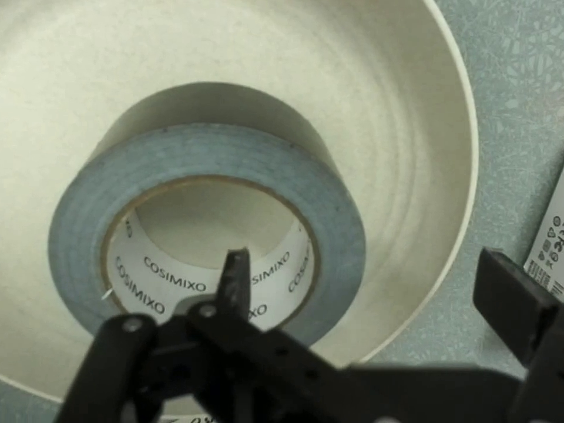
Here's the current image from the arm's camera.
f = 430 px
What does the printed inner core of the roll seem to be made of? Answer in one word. Cardboard
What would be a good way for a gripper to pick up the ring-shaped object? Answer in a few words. Pinch its wall, one finger inside the hole
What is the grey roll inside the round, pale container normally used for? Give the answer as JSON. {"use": "sticking, sealing or repairing things"}
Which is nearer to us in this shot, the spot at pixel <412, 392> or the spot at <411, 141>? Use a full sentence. In this photo, of the spot at pixel <412, 392> and the spot at <411, 141>, the one closer to the camera is the spot at pixel <412, 392>.
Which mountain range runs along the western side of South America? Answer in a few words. The Andes
